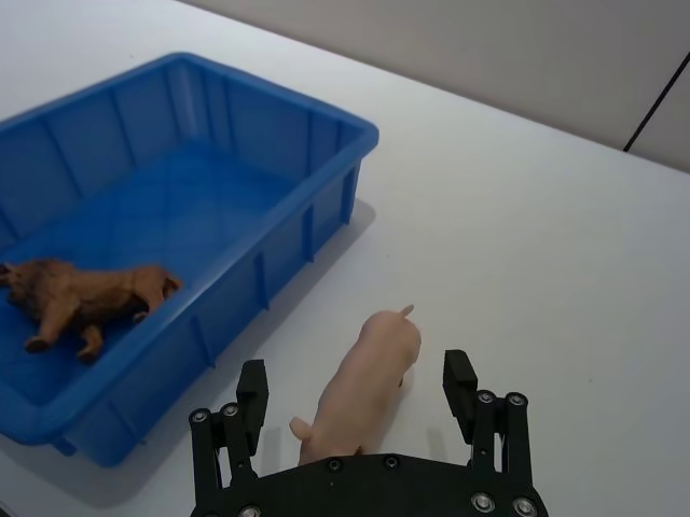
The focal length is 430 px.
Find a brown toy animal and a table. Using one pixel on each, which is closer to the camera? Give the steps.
Brown toy animal: at (81, 296), depth ≈ 21.1 cm
Table: at (561, 215), depth ≈ 34.5 cm
Compare the depths: 21.1 < 34.5
Closer to the camera: brown toy animal
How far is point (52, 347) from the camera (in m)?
0.22
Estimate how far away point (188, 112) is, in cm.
34.3
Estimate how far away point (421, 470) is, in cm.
10.8
